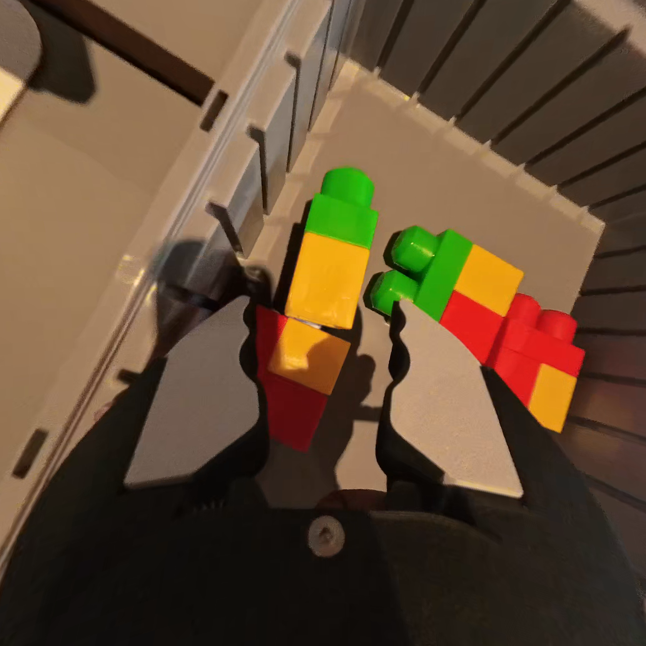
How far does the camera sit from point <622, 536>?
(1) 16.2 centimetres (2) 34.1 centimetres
(1)
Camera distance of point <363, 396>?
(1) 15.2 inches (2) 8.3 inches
(2)
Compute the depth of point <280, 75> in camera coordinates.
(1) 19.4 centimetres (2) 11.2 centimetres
(2)
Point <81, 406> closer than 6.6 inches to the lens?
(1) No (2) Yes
(2)
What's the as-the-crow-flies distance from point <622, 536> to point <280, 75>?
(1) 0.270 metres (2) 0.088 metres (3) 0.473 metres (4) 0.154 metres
(1)
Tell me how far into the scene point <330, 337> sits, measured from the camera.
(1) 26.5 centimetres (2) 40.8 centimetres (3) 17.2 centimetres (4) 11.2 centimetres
(3)
